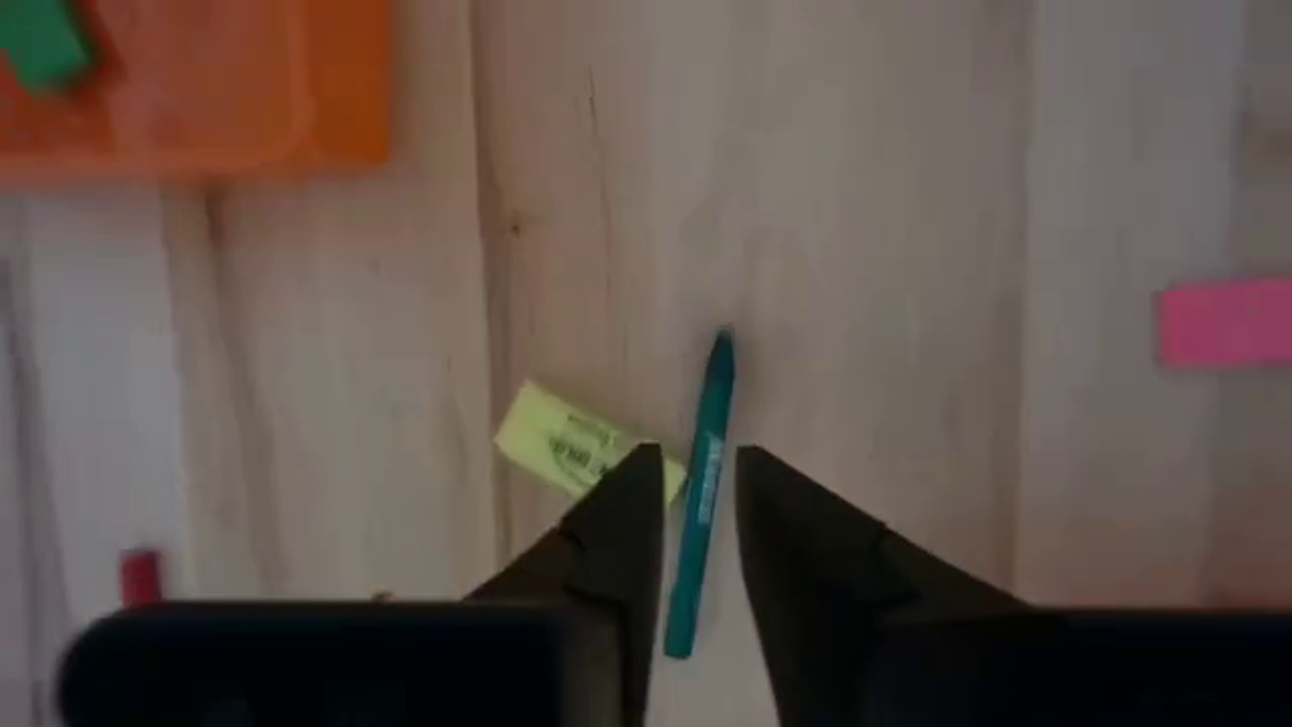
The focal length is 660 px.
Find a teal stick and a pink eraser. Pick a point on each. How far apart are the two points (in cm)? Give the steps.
Teal stick: pixel (719, 372), depth ≈ 16.9 cm
Pink eraser: pixel (1226, 316), depth ≈ 16.0 cm
Difference across the image ≈ 12.6 cm
Depth difference = 16.9 − 16.0 = 0.9 cm
Distance = √(difference across the image² + depth difference²) = √(12.6² + 0.9²) = 12.6 cm
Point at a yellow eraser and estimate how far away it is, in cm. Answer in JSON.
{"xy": [568, 445], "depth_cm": 17.3}
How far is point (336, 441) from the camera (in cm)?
18.3
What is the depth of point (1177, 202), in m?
0.163
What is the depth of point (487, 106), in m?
0.172
